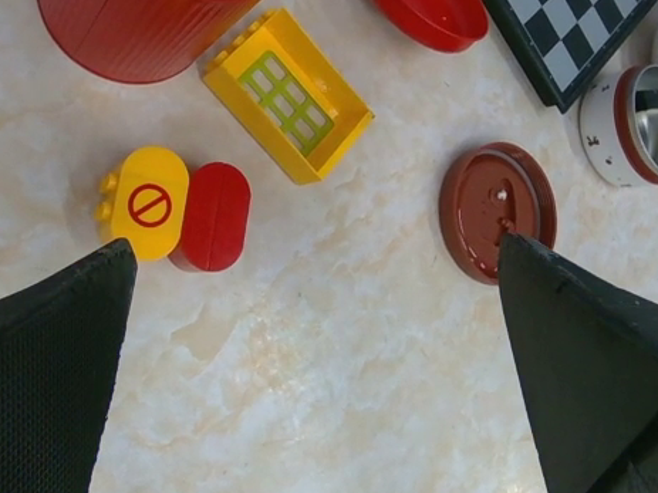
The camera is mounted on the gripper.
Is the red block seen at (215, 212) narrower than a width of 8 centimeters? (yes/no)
Yes.
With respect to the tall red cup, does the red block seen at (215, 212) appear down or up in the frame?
down
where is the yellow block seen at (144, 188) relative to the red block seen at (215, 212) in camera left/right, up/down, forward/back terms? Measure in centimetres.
left by 3.5, up by 1.4 and back by 1.9
